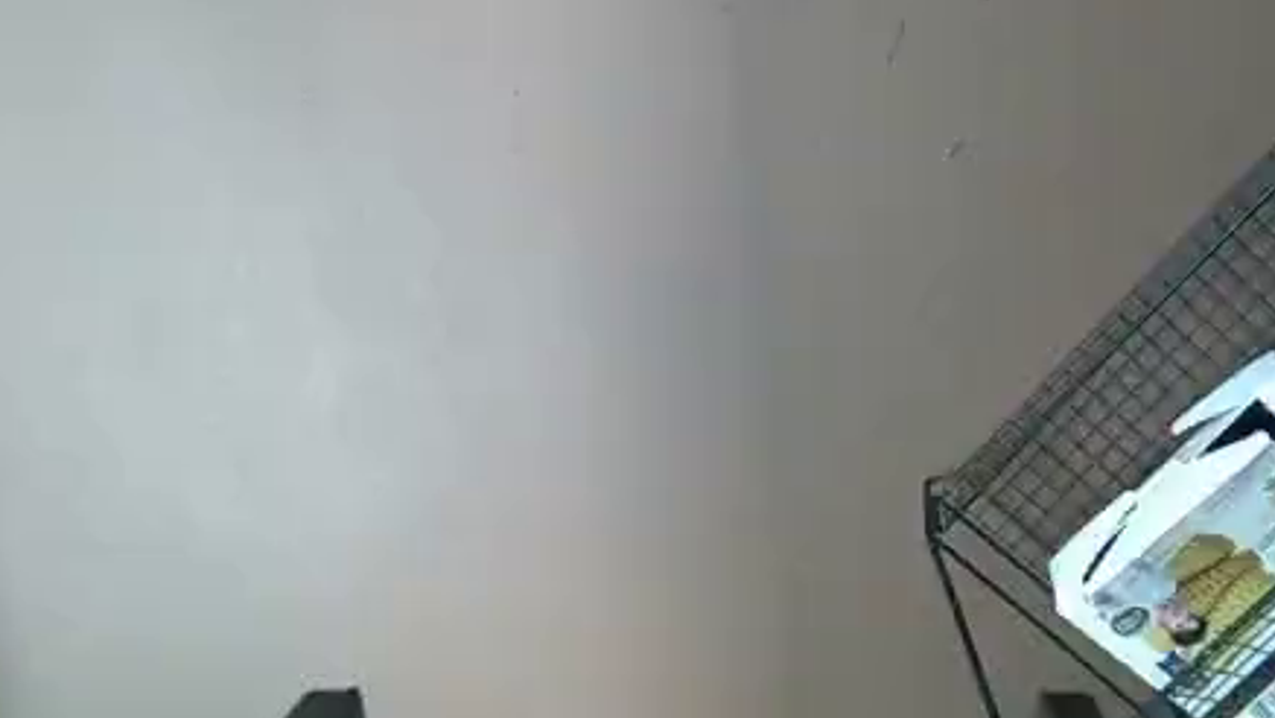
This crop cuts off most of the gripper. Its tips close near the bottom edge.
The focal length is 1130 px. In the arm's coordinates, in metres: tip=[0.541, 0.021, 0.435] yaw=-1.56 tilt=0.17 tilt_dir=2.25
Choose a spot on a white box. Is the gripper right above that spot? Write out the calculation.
White box: at (1235, 547)
Where the gripper would land: (872, 227)
Gap right in the image ≈ 0.172 m
Gap up in the image ≈ -0.139 m
Image right, in the arm's axes = (cos(yaw), sin(yaw)) = (cos(-1.56), sin(-1.56)) = (0.011, -1.000)
Image up, in the arm's axes = (-sin(yaw), cos(yaw)) = (1.000, 0.011)
Move = gap right * image right + gap up * image up = 0.172 * (0.011, -1.000) + (-0.139) * (1.000, 0.011) = (-0.137, -0.174) m
Target = tip + move = (0.541, 0.021) + (-0.137, -0.174) = (0.404, -0.153) m
Distance to move = sqrt((-0.137)^2 + (-0.174)^2) = 0.221 m
Lined up (within 0.02 m)? 0.221 >= 0.02, so no
